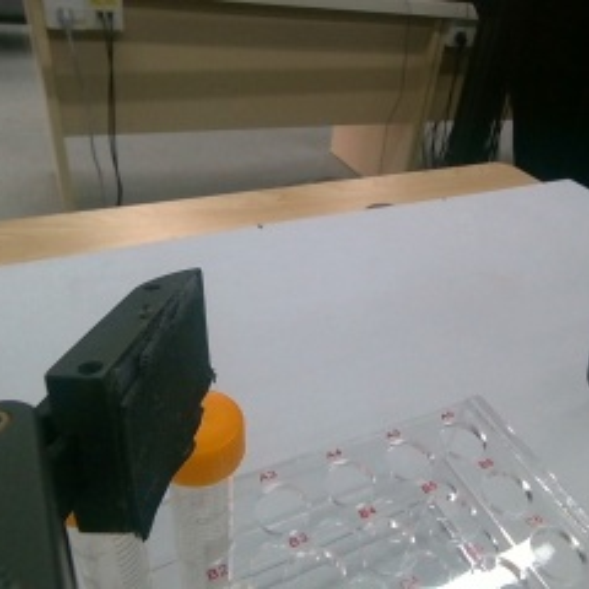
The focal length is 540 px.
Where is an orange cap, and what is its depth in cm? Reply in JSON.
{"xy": [217, 455], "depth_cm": 10.4}
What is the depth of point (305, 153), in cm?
243.2
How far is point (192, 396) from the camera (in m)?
0.09
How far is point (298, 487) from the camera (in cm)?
17.2
